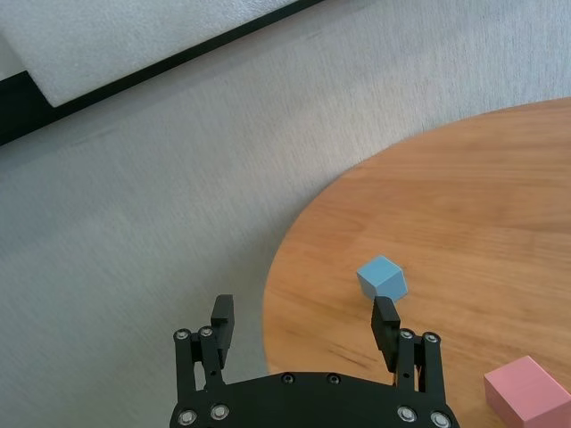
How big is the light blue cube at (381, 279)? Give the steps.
Physical size ≈ 3.9 cm
Endpoints: (372, 260), (392, 300)
Size in pixels = sqrt((392 - 372)^2 + (300 - 260)^2) = 45 px
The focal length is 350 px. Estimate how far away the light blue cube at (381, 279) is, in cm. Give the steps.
Depth = focal length * physical size / size in pixels = 350 * 3.9 / 45 = 30.3 cm
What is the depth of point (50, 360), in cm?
51.4
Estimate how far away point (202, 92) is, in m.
0.45
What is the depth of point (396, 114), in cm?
55.8
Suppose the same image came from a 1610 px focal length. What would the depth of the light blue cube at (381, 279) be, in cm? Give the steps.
Depth = focal length * physical size / size in pixels = 1610 * 3.9 / 45 = 139.5 cm
